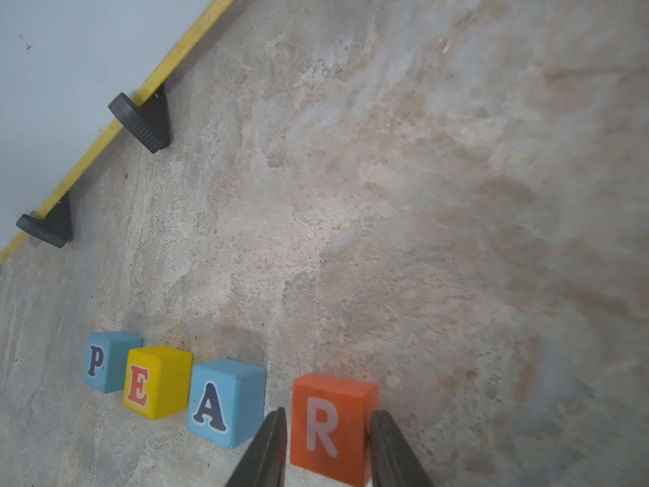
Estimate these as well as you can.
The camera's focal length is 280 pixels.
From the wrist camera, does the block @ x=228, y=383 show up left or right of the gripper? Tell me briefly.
left
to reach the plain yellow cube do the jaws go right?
Nope.
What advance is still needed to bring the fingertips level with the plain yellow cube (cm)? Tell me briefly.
Around 4.6 centimeters forward.
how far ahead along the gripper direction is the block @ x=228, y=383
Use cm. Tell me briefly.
Something like 2.5 centimeters.
